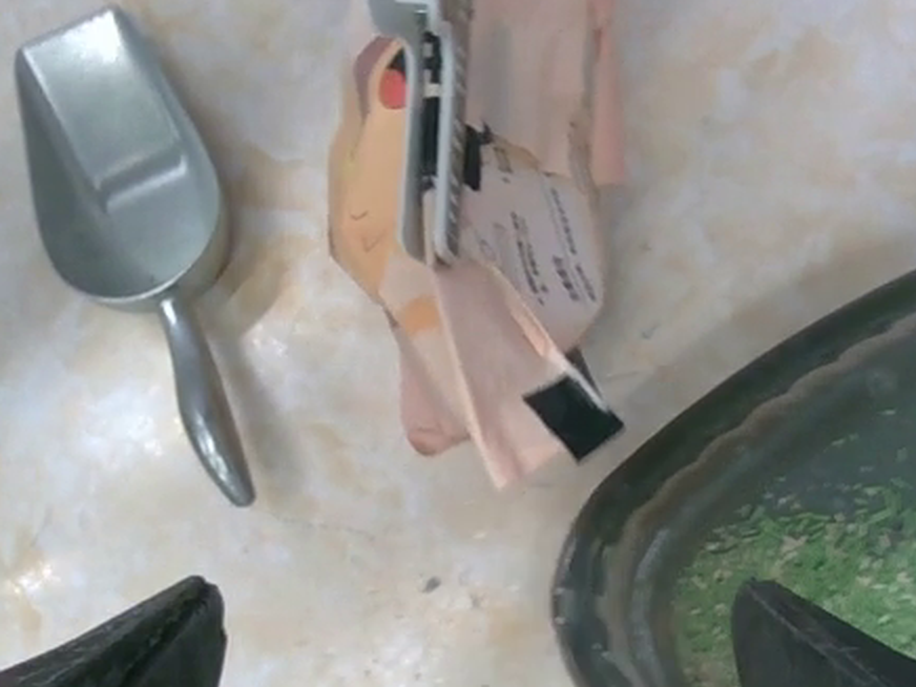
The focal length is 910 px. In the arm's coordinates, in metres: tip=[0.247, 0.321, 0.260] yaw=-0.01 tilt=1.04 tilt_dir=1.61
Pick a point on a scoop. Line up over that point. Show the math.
Scoop: pixel (125, 188)
Spot straight below the gripper: (534, 615)
Error right in the picture ≈ -0.188 m
Error up in the picture ≈ 0.192 m
Picture right, in the arm's axes = (cos(yaw), sin(yaw)) = (cos(-0.01), sin(-0.01)) = (1.000, -0.010)
Picture up, in the arm's axes = (-sin(yaw), cos(yaw)) = (0.010, 1.000)
Move = error right · picture right + error up · picture up = -0.188 · (1.000, -0.010) + 0.192 · (0.010, 1.000) = (-0.186, 0.194) m
Target = tip + move = (0.247, 0.321) + (-0.186, 0.194) = (0.061, 0.515) m
Distance to move = √((-0.186)² + 0.194²) = 0.269 m
Lined up before moving (within 0.02 m)? 0.269 ≥ 0.02, so no
